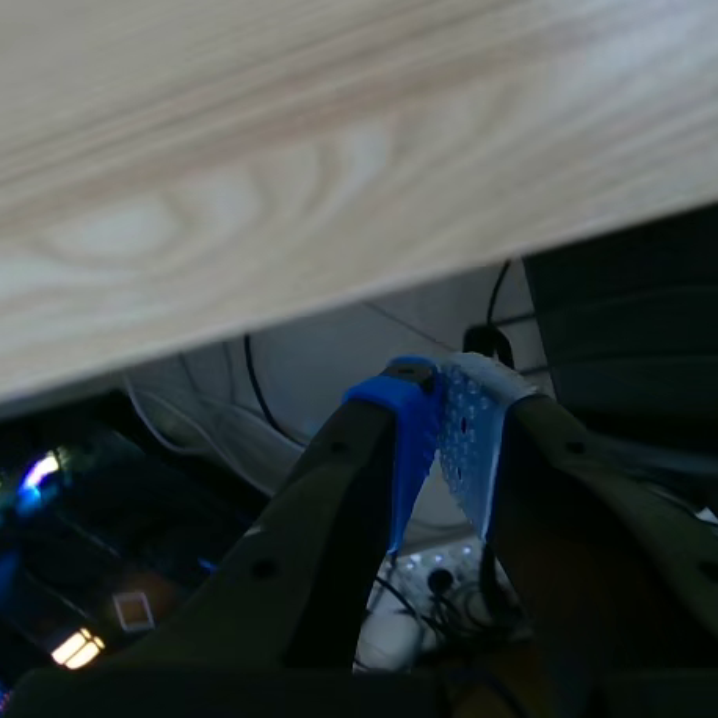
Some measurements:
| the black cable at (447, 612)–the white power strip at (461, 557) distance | 89 millimetres |
